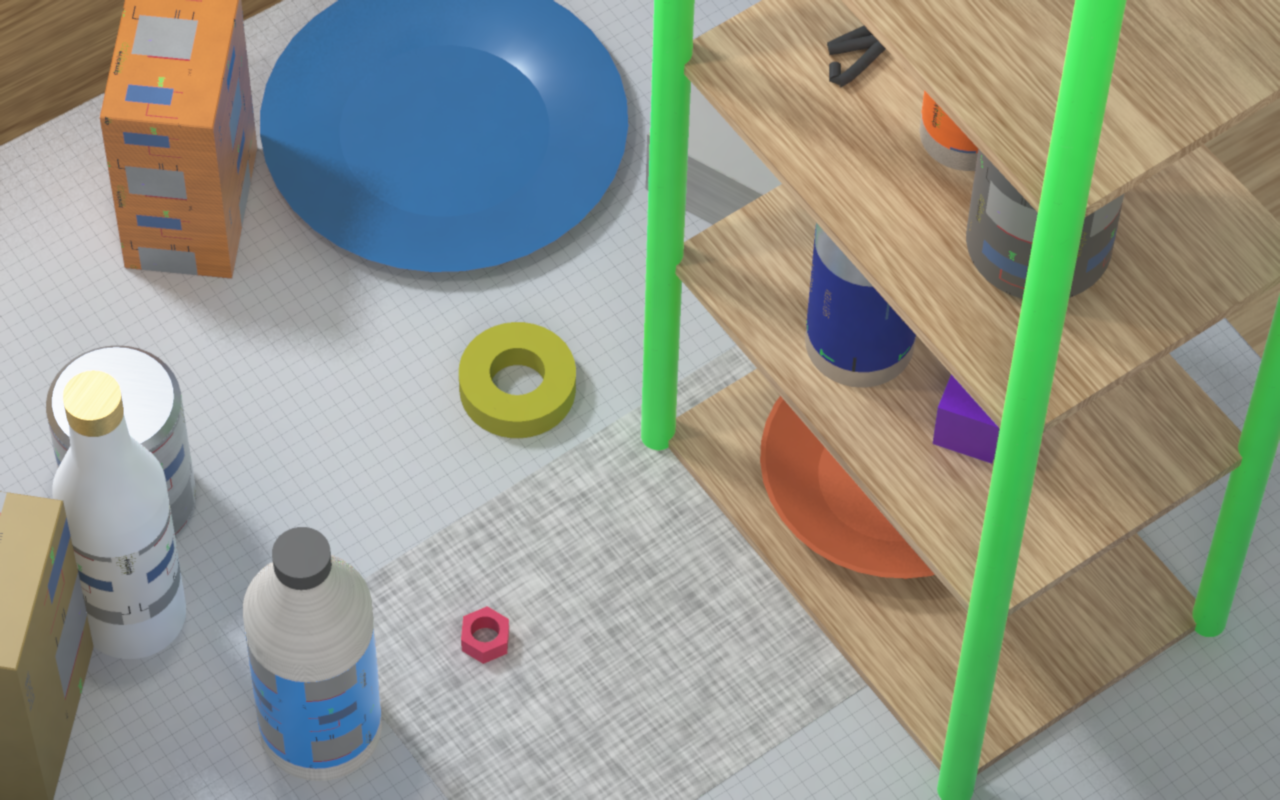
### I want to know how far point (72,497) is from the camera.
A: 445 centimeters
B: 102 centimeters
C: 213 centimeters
C: 213 centimeters

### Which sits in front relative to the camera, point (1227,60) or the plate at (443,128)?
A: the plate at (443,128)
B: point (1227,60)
B: point (1227,60)

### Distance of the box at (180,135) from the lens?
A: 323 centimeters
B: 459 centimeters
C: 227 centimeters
C: 227 centimeters

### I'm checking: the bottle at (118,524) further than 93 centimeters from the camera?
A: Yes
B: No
A: Yes

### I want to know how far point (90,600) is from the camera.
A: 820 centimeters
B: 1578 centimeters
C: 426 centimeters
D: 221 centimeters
D: 221 centimeters

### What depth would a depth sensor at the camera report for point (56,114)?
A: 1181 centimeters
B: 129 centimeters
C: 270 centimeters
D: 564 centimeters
C: 270 centimeters

